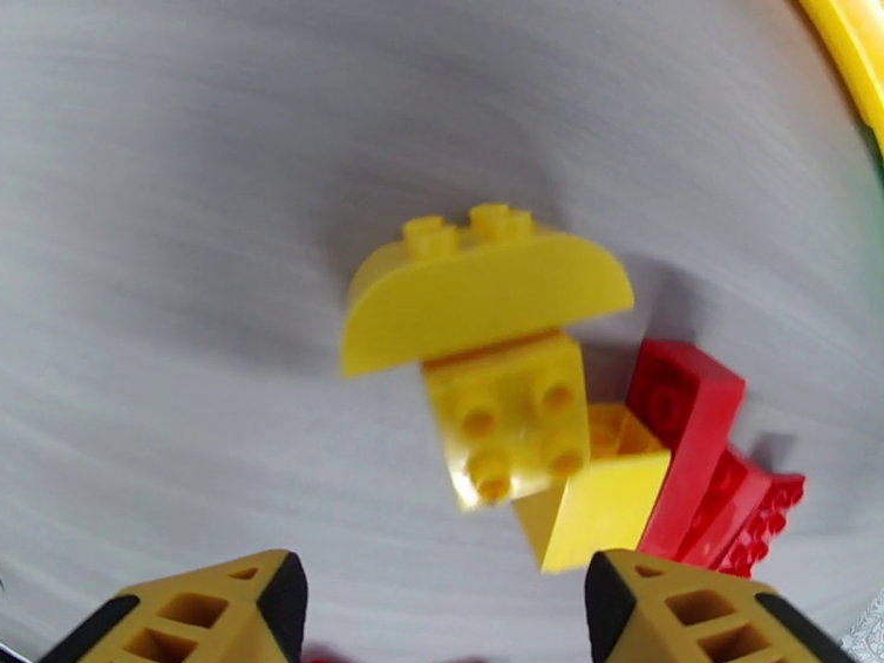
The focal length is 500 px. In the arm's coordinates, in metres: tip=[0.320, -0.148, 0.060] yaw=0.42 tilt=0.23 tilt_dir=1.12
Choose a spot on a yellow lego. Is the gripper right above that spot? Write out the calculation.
Yellow lego: at (598, 510)
Going straight down, the gripper lands at: (404, 454)
Gap right in the image ~ 0.046 m
Gap up in the image ~ -0.004 m
Image right, in the arm's axes = (cos(yaw), sin(yaw)) = (cos(0.42), sin(0.42)) = (0.913, 0.408)
Image up, in the arm's axes = (-sin(yaw), cos(yaw)) = (-0.408, 0.913)
Move = gap right * image right + gap up * image up = 0.046 * (0.913, 0.408) + (-0.004) * (-0.408, 0.913) = (0.044, 0.015) m
New position = tip + move = (0.320, -0.148) + (0.044, 0.015) = (0.364, -0.133) m
Distance to move = sqrt(0.044**2 + 0.015**2) = 0.046 m
Lined up (within 0.02 m)? 0.046 >= 0.02, so no
